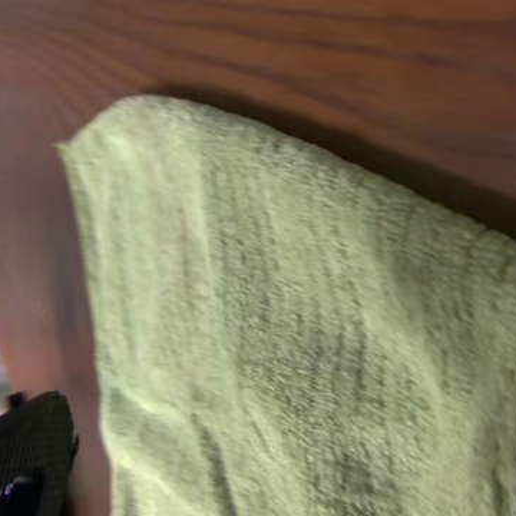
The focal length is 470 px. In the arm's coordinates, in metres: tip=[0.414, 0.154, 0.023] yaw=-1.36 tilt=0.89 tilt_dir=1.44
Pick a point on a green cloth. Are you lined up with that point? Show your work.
Green cloth: pixel (357, 364)
Going straight down, the gripper lands at: (399, 378)
Gap right in the image ≈ -0.015 m
Gap up in the image ≈ -0.001 m
Image right, in the arm's axes = (cos(yaw), sin(yaw)) = (cos(-1.36), sin(-1.36)) = (0.209, -0.978)
Image up, in the arm's axes = (-sin(yaw), cos(yaw)) = (0.978, 0.209)
Move = gap right × image right + gap up × image up = -0.015 × (0.209, -0.978) + (-0.001) × (0.978, 0.209) = (-0.004, 0.014) m
Target = tip + move = (0.414, 0.154) + (-0.004, 0.014) = (0.410, 0.168) m
Distance to move = √((-0.004)² + 0.014²) = 0.015 m
Lined up (within 0.02 m)? 0.015 < 0.02, so yes
